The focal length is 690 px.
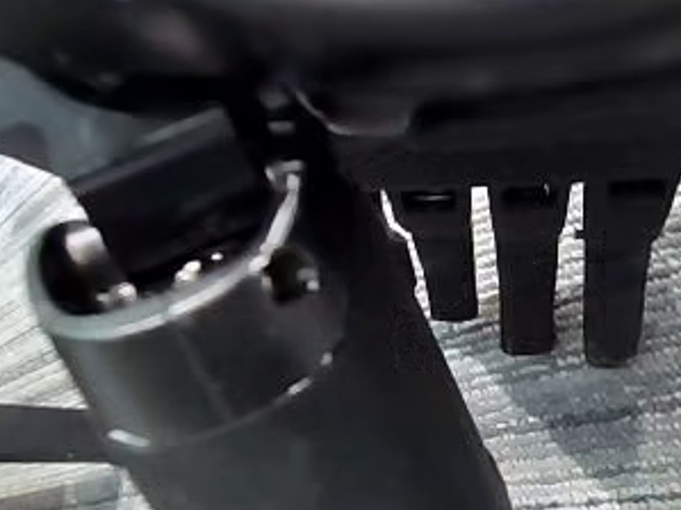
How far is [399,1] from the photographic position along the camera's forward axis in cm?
5.0

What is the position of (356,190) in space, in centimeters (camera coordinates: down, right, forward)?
(-0.6, 0.2, 7.2)

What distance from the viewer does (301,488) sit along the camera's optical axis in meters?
0.06

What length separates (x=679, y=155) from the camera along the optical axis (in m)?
0.07

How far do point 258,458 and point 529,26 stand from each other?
4.2cm

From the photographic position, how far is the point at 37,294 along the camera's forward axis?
0.07 m

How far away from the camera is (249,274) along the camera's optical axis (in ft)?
0.19

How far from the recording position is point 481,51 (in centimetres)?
5.2

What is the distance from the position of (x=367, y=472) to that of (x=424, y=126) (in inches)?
1.31

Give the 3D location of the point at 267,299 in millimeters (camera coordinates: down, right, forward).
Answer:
(4, -6, 60)

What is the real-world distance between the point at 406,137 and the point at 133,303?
1.12 inches

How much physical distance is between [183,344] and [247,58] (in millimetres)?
23

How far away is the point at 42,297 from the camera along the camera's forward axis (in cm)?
6.6

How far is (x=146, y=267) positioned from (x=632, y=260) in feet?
0.29

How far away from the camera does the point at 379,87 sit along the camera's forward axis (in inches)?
2.31

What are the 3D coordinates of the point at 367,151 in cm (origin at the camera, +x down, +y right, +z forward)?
(-1.0, 0.3, 7.0)

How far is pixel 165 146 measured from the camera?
63 mm

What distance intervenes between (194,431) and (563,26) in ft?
0.14
